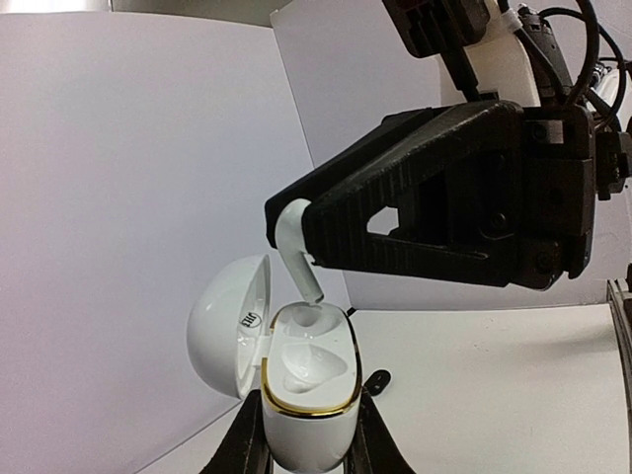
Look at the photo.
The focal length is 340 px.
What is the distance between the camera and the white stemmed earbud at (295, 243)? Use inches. Somewhere near 3.5 inches.
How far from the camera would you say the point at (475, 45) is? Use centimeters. The camera is 11.4 centimeters from the point at (475, 45).
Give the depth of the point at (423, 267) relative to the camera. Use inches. The point at (423, 267) sits about 3.8 inches away.
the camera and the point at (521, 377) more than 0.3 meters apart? yes
